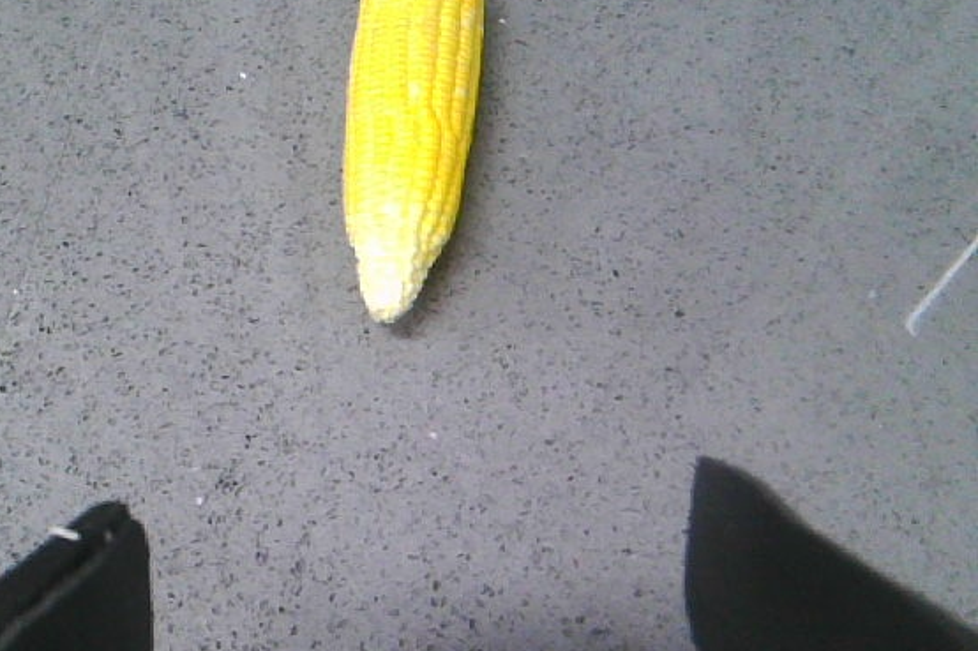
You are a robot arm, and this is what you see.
[request] Tell me the distance from the viewpoint to the corn at [419, 39].
[reply] About 32.4 centimeters.
[request] am I lined up on the corn at [419, 39] to within 4.1 centimeters
[reply] Nope.
